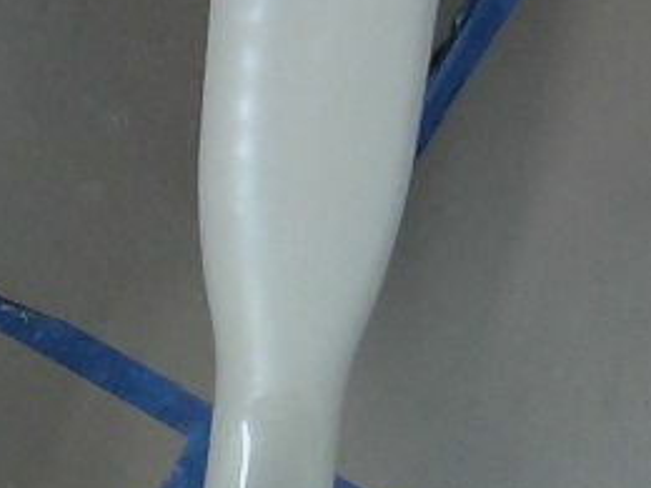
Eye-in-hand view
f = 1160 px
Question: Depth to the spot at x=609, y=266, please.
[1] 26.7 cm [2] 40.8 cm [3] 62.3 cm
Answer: 1

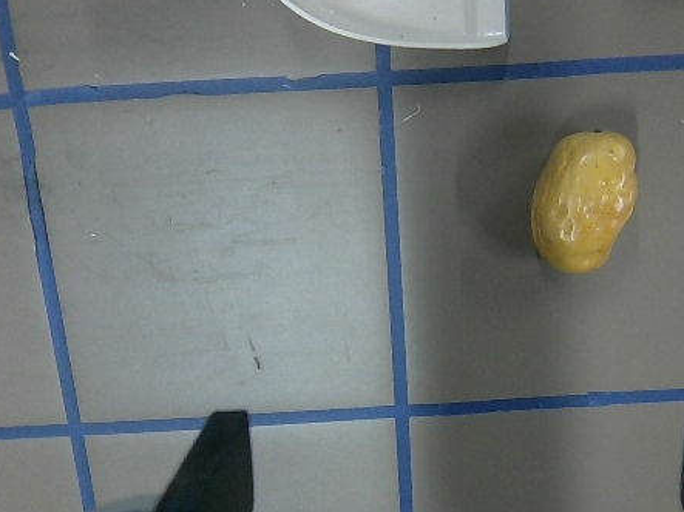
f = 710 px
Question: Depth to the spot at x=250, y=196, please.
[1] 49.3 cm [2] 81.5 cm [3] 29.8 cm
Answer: 1

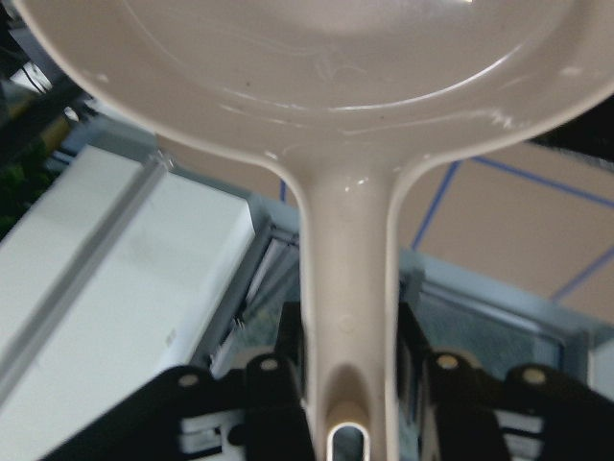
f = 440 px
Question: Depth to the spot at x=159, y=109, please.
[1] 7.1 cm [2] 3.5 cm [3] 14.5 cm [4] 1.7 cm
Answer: 3

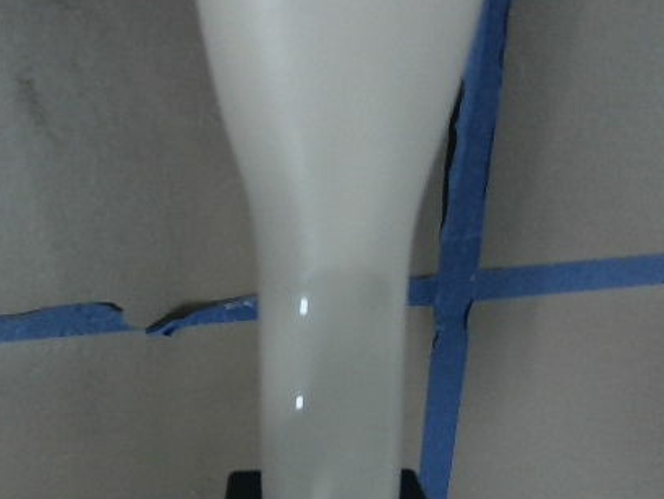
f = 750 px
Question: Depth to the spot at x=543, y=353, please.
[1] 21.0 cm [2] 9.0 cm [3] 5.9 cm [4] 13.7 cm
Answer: 1

